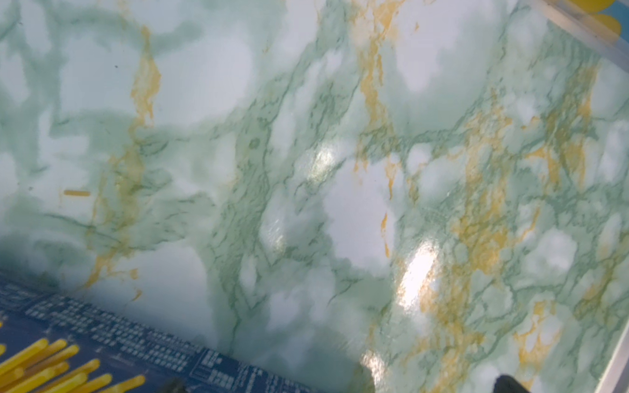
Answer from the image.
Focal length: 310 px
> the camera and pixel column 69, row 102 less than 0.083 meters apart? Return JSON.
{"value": false}
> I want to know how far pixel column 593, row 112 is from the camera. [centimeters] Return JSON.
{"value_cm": 15.0}
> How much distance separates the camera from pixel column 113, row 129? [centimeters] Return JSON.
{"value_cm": 13.7}
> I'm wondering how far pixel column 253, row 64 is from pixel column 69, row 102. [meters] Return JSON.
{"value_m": 0.076}
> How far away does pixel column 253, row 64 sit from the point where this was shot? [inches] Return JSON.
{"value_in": 5.5}
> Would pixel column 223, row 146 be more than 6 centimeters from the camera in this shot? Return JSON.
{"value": true}
